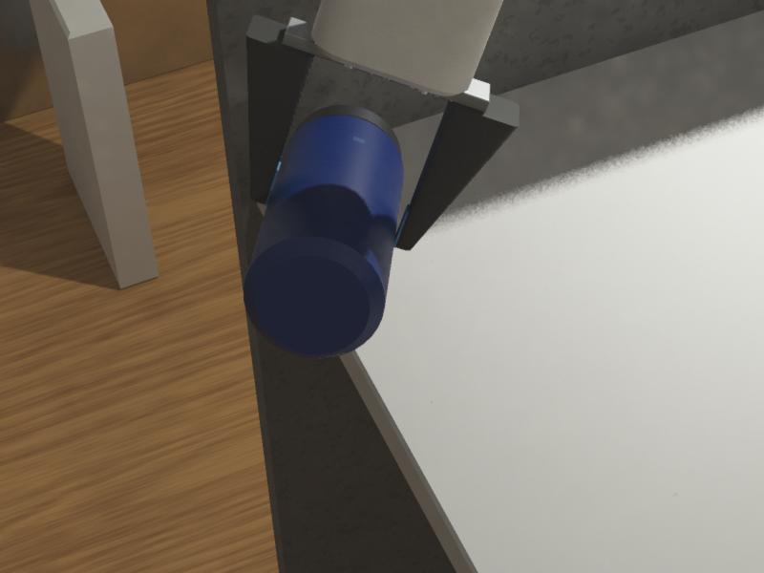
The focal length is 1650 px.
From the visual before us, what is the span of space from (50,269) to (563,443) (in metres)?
1.045

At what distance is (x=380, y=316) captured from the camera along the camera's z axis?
2.347 ft

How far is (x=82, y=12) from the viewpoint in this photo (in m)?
1.509

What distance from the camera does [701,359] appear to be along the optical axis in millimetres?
871

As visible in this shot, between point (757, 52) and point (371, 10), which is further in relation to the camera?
point (757, 52)

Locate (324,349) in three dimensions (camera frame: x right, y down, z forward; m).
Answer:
(-0.025, 0.027, 0.720)

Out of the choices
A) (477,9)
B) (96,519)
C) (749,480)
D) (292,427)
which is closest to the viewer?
(477,9)

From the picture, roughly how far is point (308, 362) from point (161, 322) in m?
0.631

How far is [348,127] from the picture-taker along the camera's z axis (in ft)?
2.599

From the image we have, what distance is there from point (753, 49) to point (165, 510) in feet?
2.571

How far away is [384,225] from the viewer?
2.432 feet

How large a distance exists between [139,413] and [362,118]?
89.2cm

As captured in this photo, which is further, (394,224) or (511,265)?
(511,265)

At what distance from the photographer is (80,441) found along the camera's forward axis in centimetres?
162.6

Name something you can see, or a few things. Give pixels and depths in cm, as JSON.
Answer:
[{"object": "jar", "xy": [328, 235], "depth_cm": 70.1}]

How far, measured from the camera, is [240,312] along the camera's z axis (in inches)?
68.13

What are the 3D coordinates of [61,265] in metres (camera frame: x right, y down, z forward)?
(-0.345, -0.023, 1.779)

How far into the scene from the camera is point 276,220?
72.5 cm
